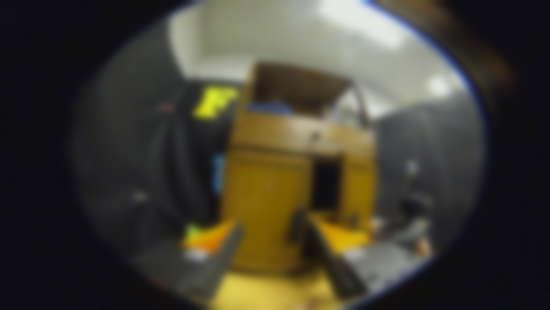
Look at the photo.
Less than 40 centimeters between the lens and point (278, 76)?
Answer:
No
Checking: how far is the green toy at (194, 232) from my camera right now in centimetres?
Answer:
42.9
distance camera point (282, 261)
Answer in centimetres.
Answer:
36.6
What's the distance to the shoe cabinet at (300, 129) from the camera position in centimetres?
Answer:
45.6
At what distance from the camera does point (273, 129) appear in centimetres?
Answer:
44.9
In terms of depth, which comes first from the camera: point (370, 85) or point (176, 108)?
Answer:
point (176, 108)
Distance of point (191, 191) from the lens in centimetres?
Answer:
75.3
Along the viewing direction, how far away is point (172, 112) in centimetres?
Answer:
79.1
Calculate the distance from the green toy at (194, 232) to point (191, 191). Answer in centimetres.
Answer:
39.3
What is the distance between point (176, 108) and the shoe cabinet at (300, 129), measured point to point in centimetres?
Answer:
97.1
